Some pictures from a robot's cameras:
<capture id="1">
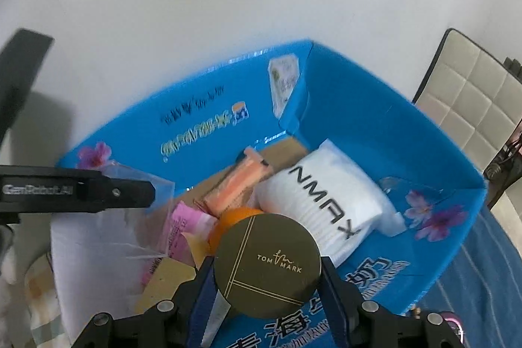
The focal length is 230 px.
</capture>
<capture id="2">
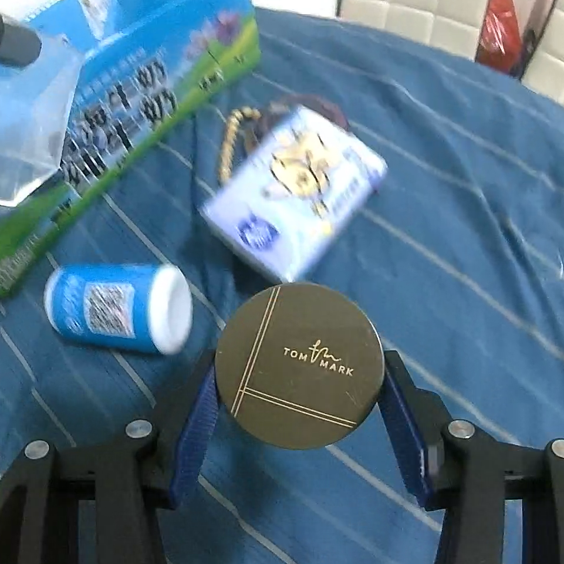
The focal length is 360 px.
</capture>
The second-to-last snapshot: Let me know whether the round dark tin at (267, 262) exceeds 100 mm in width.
No.
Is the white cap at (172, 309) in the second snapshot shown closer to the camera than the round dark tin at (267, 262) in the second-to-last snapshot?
No.
